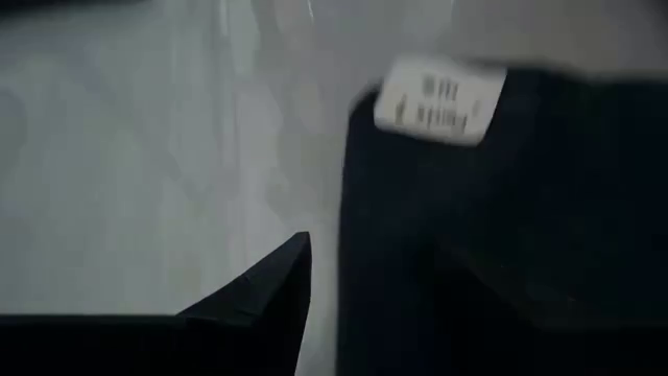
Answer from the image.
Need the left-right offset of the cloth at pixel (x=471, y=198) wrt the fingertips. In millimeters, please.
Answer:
right by 52 millimeters
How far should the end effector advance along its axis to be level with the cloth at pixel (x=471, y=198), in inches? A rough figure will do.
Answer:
about 2 inches
